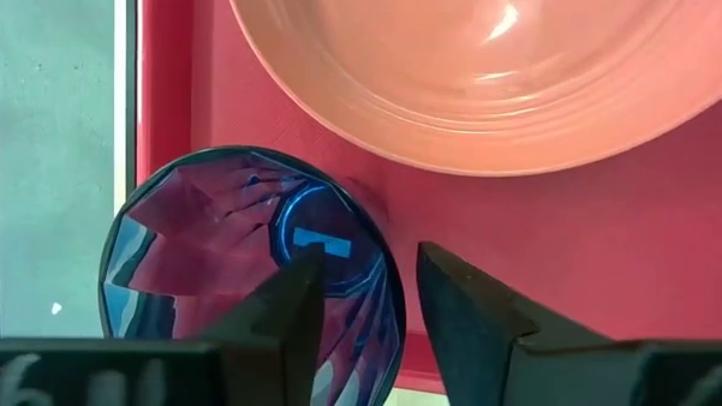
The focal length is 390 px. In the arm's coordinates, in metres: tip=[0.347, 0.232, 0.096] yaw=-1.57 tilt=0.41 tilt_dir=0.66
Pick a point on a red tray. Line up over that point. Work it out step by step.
Red tray: at (592, 233)
Going straight down, the gripper lands at: (409, 223)
Gap right in the image ≈ 0.089 m
Gap up in the image ≈ -0.003 m
Image right, in the arm's axes = (cos(yaw), sin(yaw)) = (cos(-1.57), sin(-1.57)) = (0.001, -1.000)
Image up, in the arm's axes = (-sin(yaw), cos(yaw)) = (1.000, 0.001)
Move = gap right · image right + gap up · image up = 0.089 · (0.001, -1.000) + (-0.003) · (1.000, 0.001) = (-0.003, -0.089) m
Target = tip + move = (0.347, 0.232) + (-0.003, -0.089) = (0.344, 0.143) m
Length of the move = √((-0.003)² + (-0.089)²) = 0.089 m
Lined up before moving (within 0.02 m)? 0.089 ≥ 0.02, so no
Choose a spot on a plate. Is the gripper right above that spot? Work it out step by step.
Plate: at (485, 75)
Going straight down, the gripper lands at: (409, 223)
Gap right in the image ≈ 0.038 m
Gap up in the image ≈ 0.075 m
Image right, in the arm's axes = (cos(yaw), sin(yaw)) = (cos(-1.57), sin(-1.57)) = (0.001, -1.000)
Image up, in the arm's axes = (-sin(yaw), cos(yaw)) = (1.000, 0.001)
Move = gap right · image right + gap up · image up = 0.038 · (0.001, -1.000) + 0.075 · (1.000, 0.001) = (0.075, -0.038) m
Target = tip + move = (0.347, 0.232) + (0.075, -0.038) = (0.422, 0.194) m
Length of the move = √(0.075² + (-0.038)²) = 0.084 m
Lined up (within 0.02 m)? 0.084 ≥ 0.02, so no
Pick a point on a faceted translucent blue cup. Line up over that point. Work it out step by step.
Faceted translucent blue cup: at (173, 231)
Going straight down, the gripper lands at: (409, 223)
Gap right in the image ≈ -0.057 m
Gap up in the image ≈ 0.009 m, ignoring height (the point only appears below the landing spot because of the viewpoint)
Image right, in the arm's axes = (cos(yaw), sin(yaw)) = (cos(-1.57), sin(-1.57)) = (0.001, -1.000)
Image up, in the arm's axes = (-sin(yaw), cos(yaw)) = (1.000, 0.001)
Move = gap right · image right + gap up · image up = -0.057 · (0.001, -1.000) + 0.009 · (1.000, 0.001) = (0.009, 0.057) m
Target = tip + move = (0.347, 0.232) + (0.009, 0.057) = (0.356, 0.289) m
Length of the move = √(0.009² + 0.057²) = 0.058 m
Lined up before moving (within 0.02 m)? 0.058 ≥ 0.02, so no
